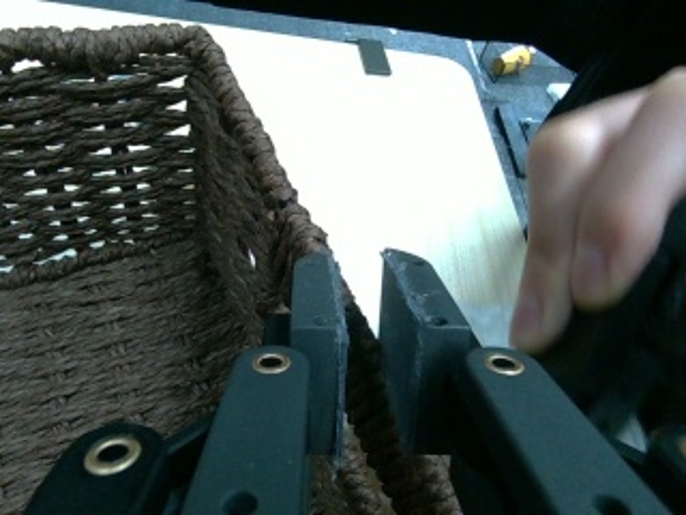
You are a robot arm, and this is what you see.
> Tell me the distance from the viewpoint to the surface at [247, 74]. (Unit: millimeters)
338 mm
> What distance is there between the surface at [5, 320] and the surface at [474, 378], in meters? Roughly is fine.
0.22 m
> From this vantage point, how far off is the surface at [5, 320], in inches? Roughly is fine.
8 in
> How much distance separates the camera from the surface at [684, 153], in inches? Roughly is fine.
4 in
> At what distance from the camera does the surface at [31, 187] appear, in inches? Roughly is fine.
7 in
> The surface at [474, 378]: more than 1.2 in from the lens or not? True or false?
true
